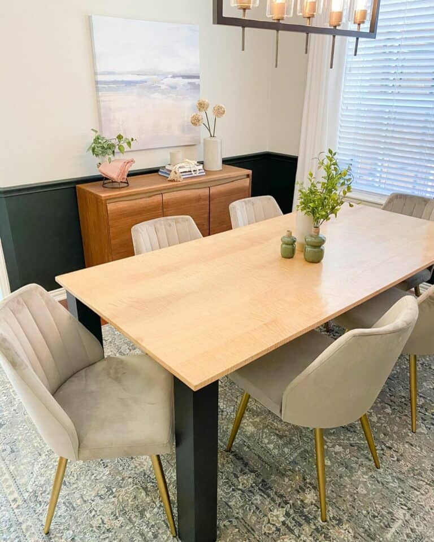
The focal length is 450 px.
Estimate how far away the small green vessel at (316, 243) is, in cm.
205.9
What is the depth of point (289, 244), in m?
2.102
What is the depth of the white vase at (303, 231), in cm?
218.2
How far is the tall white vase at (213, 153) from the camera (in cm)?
366.0
